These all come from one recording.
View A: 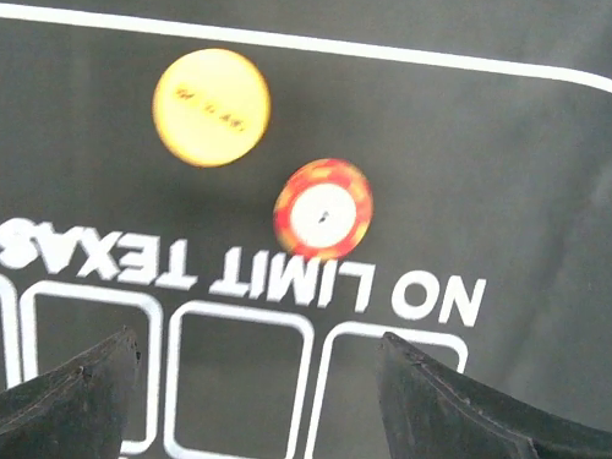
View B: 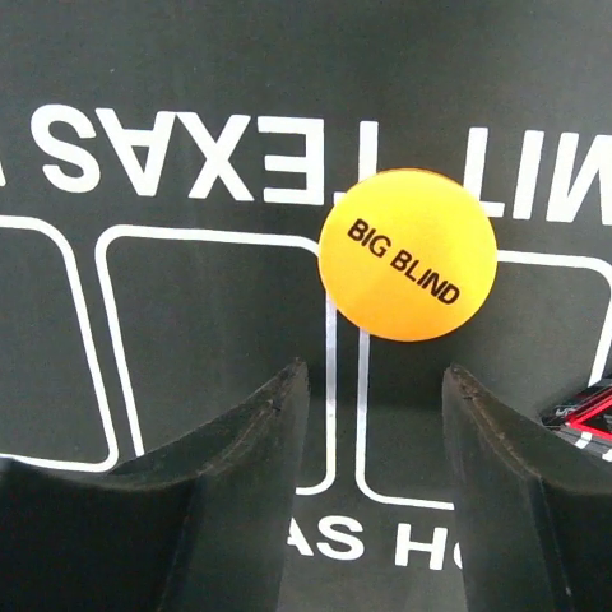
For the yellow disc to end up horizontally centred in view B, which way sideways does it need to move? left
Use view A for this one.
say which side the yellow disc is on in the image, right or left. left
